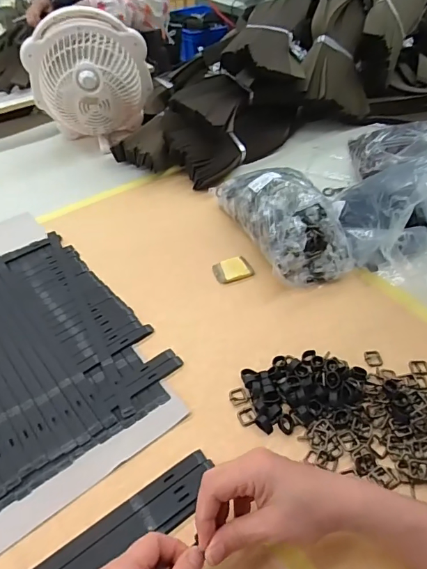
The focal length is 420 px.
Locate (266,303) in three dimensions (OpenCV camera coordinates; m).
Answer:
(0.079, 0.028, 0.621)

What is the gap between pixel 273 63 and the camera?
892 mm

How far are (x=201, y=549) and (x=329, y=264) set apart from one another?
0.417 metres

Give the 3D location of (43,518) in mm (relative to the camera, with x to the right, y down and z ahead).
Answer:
(-172, 236, 429)

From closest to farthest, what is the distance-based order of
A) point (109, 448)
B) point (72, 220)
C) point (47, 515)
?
point (47, 515) < point (109, 448) < point (72, 220)

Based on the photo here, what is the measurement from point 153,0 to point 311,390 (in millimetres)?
1150

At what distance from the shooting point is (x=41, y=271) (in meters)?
0.685

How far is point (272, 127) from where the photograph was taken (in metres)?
0.978

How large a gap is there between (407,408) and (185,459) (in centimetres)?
25.8

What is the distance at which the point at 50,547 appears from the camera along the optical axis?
410mm

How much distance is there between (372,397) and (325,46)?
0.809m

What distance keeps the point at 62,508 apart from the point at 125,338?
0.706 ft

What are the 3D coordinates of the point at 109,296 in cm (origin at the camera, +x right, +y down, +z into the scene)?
(-15.8, 1.8, 64.0)

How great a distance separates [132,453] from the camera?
472 mm

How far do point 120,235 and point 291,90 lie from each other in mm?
511

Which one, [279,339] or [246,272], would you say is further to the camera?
[246,272]

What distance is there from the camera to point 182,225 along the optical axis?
768mm

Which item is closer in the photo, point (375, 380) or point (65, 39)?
point (375, 380)

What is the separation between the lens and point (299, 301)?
61.6cm

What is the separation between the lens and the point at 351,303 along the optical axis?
1.988 ft

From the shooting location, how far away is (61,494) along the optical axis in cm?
44.4

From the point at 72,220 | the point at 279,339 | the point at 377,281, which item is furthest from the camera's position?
the point at 72,220

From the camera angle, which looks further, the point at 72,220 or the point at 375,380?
the point at 72,220
